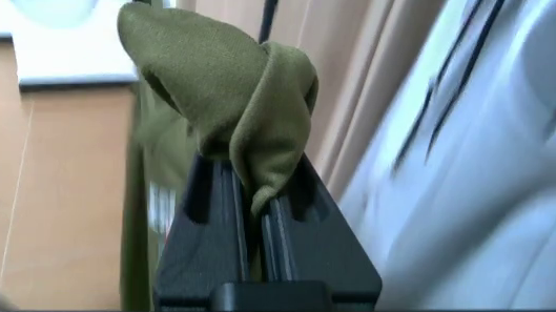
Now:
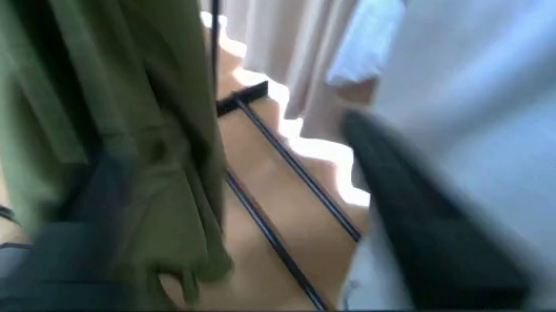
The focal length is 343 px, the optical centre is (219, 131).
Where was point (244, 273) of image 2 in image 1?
out of view
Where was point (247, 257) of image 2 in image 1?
out of view
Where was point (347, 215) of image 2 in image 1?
out of view
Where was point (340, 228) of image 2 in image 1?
out of view
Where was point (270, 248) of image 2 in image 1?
out of view
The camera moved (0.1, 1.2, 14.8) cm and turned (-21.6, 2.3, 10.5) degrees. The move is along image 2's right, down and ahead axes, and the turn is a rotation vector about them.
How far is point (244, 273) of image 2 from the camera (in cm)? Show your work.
Match in image 1: out of view, so can't triangulate
Depth by eye ≈ 68.9 cm
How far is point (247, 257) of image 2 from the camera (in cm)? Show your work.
Match in image 1: out of view, so can't triangulate
Depth by eye ≈ 70.6 cm
